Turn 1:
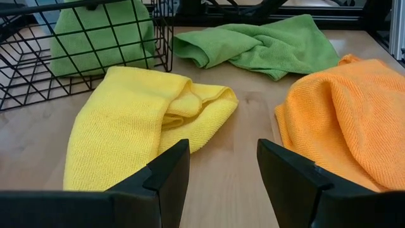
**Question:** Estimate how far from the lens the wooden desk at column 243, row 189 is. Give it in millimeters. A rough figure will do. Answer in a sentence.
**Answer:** It's roughly 198 mm from the lens.

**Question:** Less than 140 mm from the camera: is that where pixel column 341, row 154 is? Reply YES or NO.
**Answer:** NO

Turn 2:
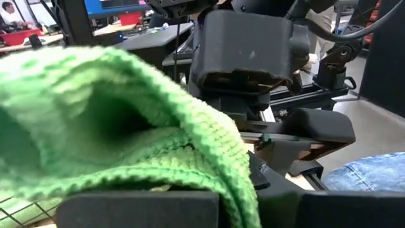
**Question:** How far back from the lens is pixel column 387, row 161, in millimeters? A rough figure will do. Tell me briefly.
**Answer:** 591 mm or so.

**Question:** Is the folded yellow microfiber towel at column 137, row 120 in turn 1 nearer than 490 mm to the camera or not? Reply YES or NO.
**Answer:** YES

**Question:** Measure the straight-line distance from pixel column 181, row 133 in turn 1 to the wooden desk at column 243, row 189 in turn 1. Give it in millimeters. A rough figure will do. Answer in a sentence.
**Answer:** I get 84 mm.

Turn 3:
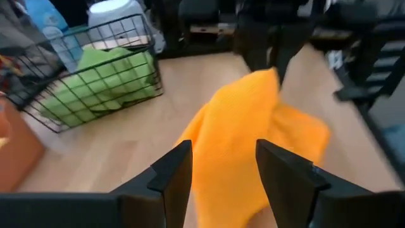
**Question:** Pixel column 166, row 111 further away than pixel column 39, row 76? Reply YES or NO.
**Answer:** NO

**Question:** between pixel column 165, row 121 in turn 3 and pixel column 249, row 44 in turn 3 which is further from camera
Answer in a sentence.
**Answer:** The more distant is pixel column 165, row 121 in turn 3.

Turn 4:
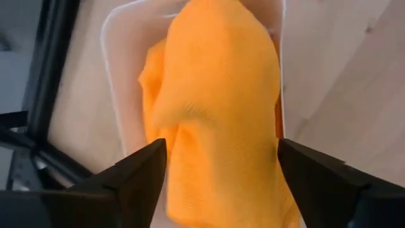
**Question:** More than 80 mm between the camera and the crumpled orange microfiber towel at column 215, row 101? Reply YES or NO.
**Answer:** YES

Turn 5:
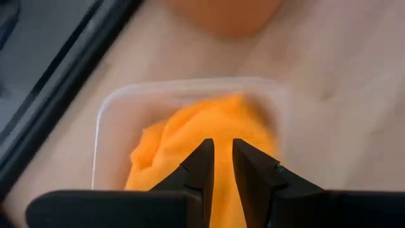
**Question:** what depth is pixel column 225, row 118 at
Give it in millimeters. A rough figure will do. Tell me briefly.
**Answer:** Maybe 150 mm.

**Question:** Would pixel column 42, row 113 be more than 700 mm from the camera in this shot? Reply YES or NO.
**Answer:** NO

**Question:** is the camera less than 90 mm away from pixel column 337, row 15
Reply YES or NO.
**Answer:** NO

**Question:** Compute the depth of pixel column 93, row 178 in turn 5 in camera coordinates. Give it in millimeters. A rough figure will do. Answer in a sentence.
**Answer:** Pixel column 93, row 178 in turn 5 sits about 238 mm away.

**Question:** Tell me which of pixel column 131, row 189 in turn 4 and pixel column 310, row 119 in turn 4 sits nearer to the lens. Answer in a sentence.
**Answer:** Pixel column 131, row 189 in turn 4 is closest.

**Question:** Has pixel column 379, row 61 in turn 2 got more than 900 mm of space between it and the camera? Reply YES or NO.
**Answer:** YES

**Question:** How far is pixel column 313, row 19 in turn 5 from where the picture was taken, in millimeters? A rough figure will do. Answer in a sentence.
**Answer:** It's about 217 mm away.

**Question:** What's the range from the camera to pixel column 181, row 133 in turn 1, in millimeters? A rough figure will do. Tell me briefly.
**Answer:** Roughly 214 mm.

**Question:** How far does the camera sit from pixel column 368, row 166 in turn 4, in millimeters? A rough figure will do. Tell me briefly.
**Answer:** Depth: 200 mm.

